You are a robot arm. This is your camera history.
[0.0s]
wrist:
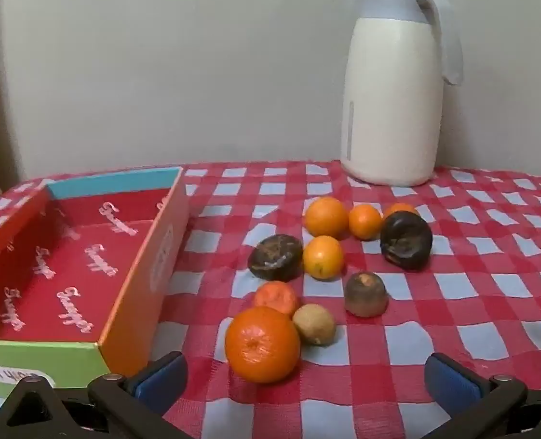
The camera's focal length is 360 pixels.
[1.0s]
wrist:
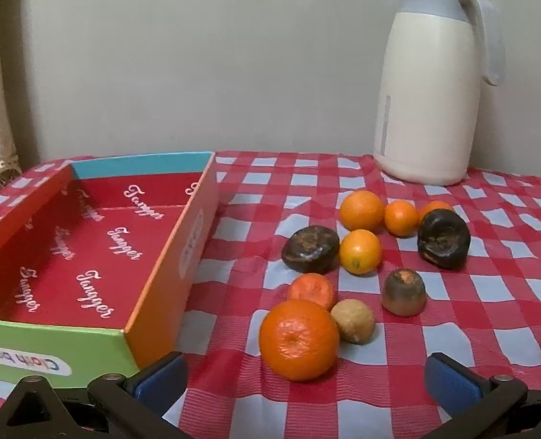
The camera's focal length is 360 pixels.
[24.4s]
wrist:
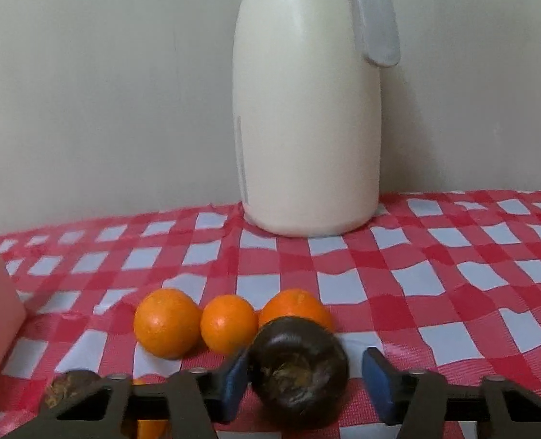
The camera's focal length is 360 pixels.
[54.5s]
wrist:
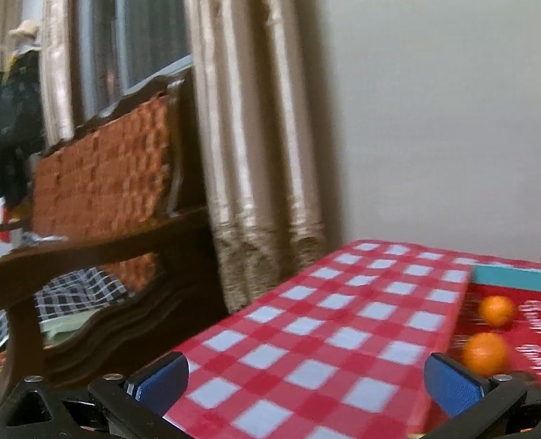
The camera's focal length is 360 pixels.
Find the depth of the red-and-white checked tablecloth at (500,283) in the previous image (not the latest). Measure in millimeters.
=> 214 millimeters
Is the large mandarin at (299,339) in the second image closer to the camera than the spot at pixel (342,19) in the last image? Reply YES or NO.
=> YES
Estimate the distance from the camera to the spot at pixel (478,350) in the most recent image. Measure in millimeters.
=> 222 millimeters
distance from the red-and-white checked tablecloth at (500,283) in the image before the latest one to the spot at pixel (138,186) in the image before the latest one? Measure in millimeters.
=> 398 millimeters
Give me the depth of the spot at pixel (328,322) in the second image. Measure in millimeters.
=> 171 millimeters
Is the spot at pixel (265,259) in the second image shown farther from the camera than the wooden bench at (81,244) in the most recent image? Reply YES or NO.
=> NO
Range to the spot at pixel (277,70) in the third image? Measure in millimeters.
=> 250 millimeters
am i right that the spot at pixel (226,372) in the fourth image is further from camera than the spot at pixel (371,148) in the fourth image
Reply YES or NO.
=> NO
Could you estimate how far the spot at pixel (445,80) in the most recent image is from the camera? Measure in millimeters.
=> 503 millimeters
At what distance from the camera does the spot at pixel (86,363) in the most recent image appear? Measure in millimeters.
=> 575 millimeters
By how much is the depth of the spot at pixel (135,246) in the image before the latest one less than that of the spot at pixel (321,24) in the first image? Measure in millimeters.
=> 151 millimeters
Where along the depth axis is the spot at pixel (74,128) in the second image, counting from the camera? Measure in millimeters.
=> 588 millimeters
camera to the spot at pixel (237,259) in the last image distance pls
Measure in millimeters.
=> 669 millimeters
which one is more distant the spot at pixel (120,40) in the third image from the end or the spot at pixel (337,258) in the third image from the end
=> The spot at pixel (120,40) in the third image from the end
